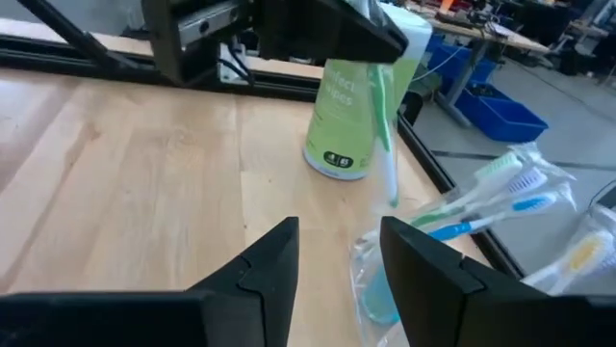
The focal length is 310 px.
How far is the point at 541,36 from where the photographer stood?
4351 mm

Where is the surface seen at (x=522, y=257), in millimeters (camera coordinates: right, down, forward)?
(1185, 462, 1710)

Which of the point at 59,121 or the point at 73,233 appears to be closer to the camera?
the point at 73,233

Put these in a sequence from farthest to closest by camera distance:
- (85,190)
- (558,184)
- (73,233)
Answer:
1. (85,190)
2. (73,233)
3. (558,184)

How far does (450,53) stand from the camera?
2.92 meters

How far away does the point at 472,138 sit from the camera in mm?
2636

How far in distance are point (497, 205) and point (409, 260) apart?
217 millimetres

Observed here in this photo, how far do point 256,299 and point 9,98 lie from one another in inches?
21.24

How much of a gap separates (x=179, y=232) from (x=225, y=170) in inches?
4.40

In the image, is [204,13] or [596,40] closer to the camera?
[204,13]

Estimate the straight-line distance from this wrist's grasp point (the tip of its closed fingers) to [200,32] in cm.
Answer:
11.9

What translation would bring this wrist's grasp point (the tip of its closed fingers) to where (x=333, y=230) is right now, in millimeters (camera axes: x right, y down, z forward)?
(18, 48, 261)

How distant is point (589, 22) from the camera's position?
442.4 centimetres

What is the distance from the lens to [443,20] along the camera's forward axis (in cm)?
218.1

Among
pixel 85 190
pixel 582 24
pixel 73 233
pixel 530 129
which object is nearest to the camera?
pixel 73 233

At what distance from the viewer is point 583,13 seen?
4391mm

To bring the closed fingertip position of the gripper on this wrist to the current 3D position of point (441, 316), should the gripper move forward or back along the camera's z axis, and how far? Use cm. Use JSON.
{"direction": "back", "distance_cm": 4.3}

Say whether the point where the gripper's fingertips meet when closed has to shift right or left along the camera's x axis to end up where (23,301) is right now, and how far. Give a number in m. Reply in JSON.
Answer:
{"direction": "left", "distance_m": 0.042}

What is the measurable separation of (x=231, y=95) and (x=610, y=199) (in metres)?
2.70

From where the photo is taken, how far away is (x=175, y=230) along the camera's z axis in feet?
1.05

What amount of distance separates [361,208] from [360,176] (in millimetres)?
55

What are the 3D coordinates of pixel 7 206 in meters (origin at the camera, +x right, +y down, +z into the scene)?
(-0.289, 0.030, 0.294)

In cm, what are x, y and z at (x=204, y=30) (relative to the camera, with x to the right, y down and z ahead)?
(-5.3, -7.3, 15.5)

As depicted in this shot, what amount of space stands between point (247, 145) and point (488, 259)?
357 millimetres

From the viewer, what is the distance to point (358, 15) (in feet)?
0.57

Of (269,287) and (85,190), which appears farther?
(85,190)

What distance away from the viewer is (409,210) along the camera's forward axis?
0.43m
